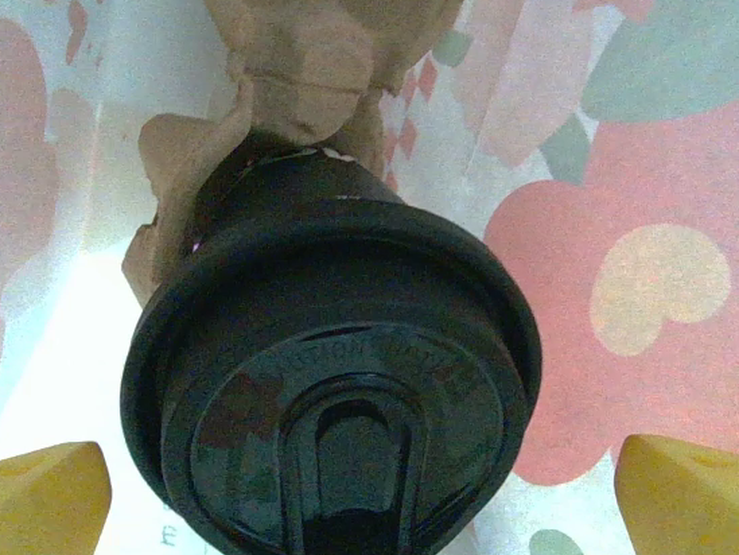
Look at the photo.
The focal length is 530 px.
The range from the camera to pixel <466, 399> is 8.8 centimetres.
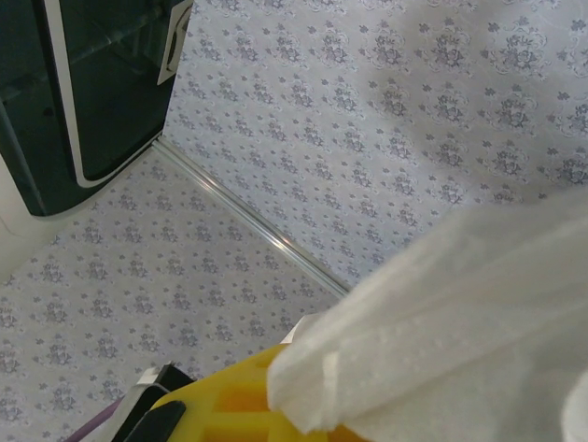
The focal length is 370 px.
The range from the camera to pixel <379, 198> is 76.6 centimetres.
